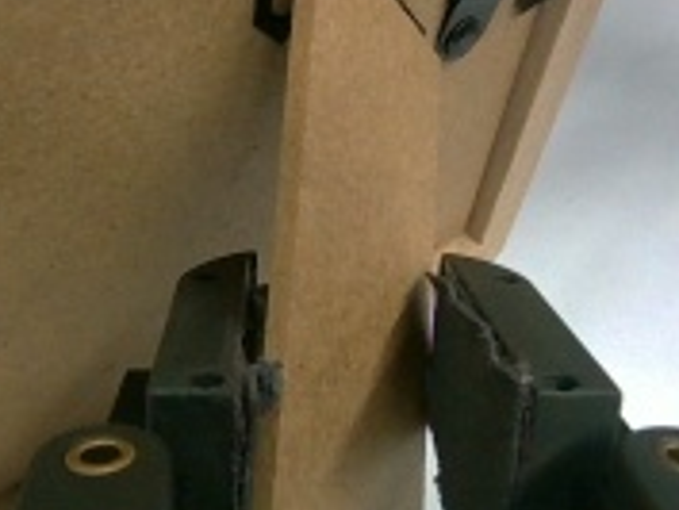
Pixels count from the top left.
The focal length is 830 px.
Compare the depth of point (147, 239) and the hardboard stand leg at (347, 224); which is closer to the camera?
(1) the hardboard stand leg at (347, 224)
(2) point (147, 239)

1

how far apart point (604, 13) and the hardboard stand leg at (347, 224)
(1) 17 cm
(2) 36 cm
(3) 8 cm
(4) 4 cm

1

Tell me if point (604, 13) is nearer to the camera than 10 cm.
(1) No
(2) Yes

1

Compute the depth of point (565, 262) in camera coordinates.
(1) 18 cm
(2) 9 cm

1

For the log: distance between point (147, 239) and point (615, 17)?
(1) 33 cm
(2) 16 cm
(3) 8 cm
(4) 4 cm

2

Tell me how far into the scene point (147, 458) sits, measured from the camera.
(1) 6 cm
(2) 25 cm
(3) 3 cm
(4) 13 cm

1

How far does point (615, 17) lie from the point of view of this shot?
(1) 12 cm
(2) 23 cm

2

